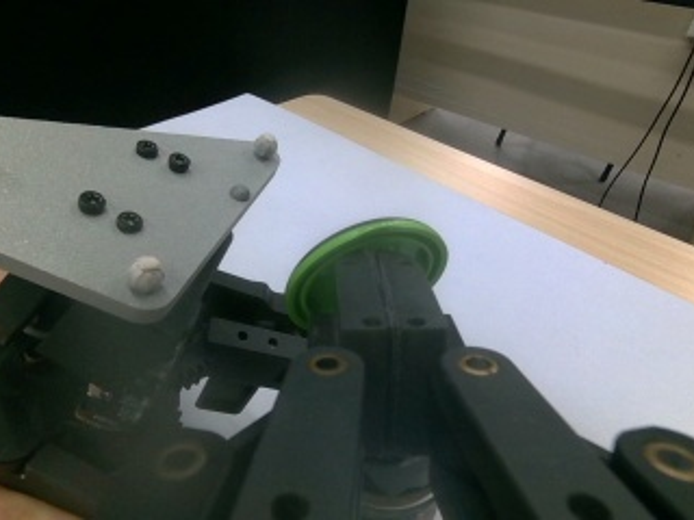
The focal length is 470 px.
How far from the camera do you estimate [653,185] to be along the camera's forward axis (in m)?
1.348

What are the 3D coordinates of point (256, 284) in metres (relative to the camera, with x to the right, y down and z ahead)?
(-0.030, 0.008, 0.155)

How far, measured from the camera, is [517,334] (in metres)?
0.265

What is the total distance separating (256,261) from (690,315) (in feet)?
0.862

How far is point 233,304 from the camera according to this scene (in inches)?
5.67

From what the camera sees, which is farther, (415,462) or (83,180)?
(415,462)

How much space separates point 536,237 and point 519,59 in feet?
3.806

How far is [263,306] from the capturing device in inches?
5.87

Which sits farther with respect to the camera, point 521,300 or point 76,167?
point 521,300

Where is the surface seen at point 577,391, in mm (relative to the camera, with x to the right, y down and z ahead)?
(115, 65, 238)

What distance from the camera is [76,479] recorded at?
0.265 ft

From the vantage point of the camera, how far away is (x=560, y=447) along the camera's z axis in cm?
6.5

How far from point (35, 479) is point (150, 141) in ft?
0.204

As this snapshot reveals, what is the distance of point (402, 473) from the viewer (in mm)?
110

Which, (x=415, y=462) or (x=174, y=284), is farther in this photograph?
(x=415, y=462)

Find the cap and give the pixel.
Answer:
[319,269]

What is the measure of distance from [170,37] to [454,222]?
24.46 inches

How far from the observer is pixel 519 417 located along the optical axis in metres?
0.071
